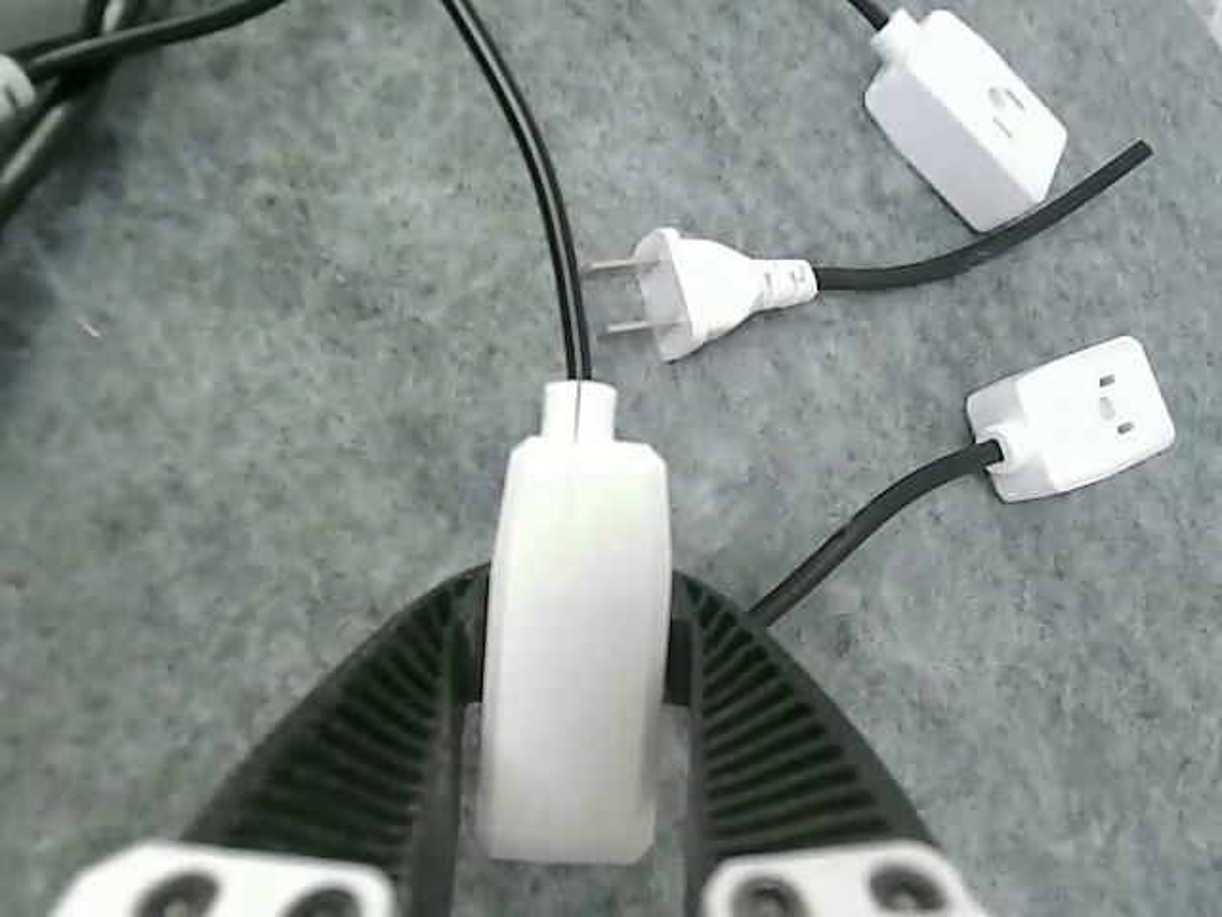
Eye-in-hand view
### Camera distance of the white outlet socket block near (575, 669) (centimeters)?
11.3 cm.

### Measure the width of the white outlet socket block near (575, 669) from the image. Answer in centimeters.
2.4 cm.

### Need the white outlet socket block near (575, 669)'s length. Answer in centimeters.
6.4 cm.

